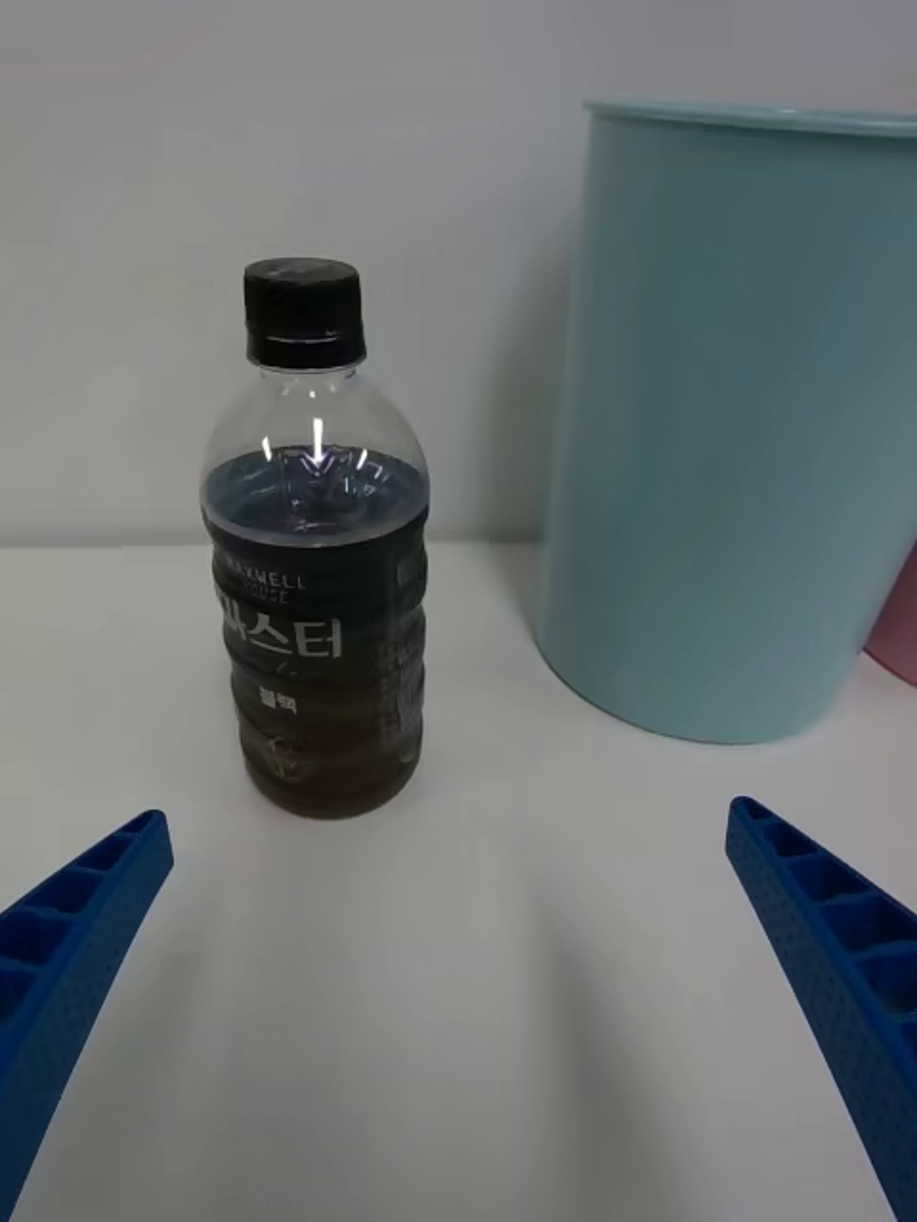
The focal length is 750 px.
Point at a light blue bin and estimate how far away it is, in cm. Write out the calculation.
Pixel: (738, 411)
Edge pixels: (709, 743), (773, 111)
Size in pixels = √((773 − 709)² + (743 − 111)²) = 635 px
True size ≈ 22.6 cm
Depth = focal length × true size / size in pixels = 750 × 22.6 / 635 = 26.7 cm
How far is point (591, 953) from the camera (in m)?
0.232
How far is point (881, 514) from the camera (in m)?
0.261
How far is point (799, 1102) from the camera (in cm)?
19.7
